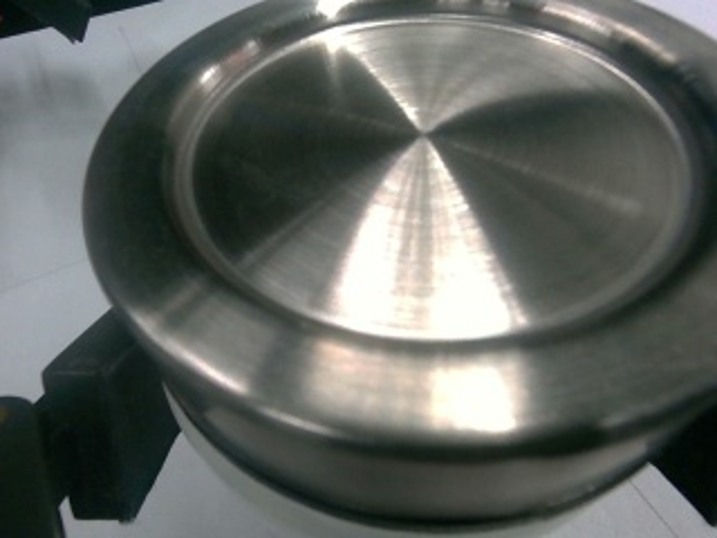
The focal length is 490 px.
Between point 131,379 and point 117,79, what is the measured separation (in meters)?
0.320

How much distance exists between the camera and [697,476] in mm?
76

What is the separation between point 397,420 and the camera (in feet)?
0.164

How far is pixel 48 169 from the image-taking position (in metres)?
0.272

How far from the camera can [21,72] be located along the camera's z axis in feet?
1.099

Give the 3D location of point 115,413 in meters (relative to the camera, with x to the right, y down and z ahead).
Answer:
(-0.034, 0.020, 0.067)

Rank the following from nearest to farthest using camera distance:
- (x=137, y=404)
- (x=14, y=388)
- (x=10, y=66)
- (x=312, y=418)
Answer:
(x=312, y=418), (x=137, y=404), (x=14, y=388), (x=10, y=66)

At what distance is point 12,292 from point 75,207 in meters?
0.055

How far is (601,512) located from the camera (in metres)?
0.158

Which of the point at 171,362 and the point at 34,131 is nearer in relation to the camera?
the point at 171,362

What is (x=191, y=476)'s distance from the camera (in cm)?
17.0

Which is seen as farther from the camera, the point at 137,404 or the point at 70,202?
the point at 70,202

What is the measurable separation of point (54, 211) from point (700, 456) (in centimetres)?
28.2

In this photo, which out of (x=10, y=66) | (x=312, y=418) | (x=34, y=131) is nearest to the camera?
(x=312, y=418)

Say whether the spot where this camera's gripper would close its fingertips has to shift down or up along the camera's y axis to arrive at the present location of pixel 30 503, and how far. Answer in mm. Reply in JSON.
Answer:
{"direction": "down", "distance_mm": 18}

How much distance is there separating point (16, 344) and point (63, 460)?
0.577 ft

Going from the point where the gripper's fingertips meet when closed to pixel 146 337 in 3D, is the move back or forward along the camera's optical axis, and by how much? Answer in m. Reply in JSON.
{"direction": "back", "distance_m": 0.058}

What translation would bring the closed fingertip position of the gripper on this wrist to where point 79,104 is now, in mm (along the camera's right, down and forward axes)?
(-187, -113, 196)

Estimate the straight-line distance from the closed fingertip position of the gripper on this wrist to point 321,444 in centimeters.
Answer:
6.5

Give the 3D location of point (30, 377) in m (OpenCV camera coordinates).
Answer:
(-0.135, 0.045, 0.196)

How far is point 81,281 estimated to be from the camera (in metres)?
0.224

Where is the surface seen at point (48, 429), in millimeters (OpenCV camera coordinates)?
(-42, 21, 64)

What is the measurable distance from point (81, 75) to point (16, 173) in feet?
0.328

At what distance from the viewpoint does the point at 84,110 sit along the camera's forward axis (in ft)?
0.997

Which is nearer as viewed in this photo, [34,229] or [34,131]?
[34,229]

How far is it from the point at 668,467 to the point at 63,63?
40.9 centimetres

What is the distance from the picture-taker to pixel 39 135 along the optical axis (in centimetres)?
29.1
